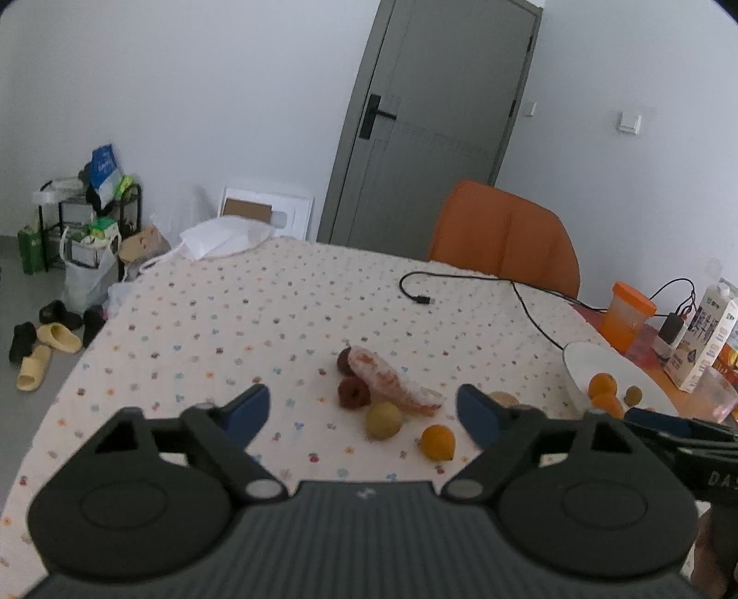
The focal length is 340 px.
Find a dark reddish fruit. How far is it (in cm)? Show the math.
Position in the image: (354, 396)
Opposite edges: (352, 376), (356, 409)
Apparent span = sqrt((356 - 352)^2 + (409 - 376)^2) = 33 px
Real span ≈ 2.5 cm
Distance from the camera = focal length * real span / apparent span = 340 * 2.5 / 33 = 25.8 cm
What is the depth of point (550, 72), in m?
1.23
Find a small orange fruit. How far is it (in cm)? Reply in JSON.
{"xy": [603, 383], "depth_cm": 31.4}
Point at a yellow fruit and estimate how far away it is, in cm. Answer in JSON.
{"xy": [437, 442], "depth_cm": 22.1}
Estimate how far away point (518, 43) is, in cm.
132.0
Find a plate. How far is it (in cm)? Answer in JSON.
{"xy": [585, 358], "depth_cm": 37.0}
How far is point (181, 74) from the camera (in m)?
1.19
